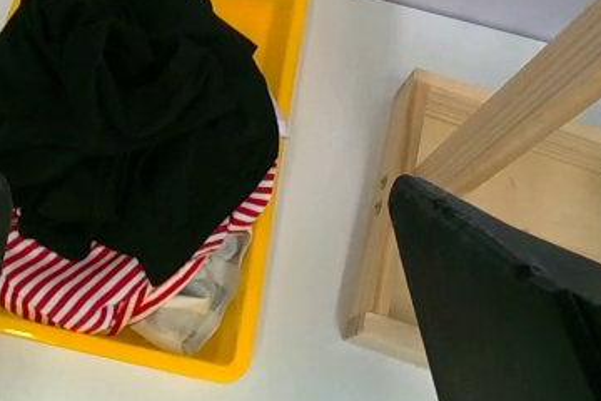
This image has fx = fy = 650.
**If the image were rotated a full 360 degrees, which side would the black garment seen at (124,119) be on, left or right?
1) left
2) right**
1

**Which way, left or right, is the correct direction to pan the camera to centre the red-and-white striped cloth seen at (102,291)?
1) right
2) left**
2

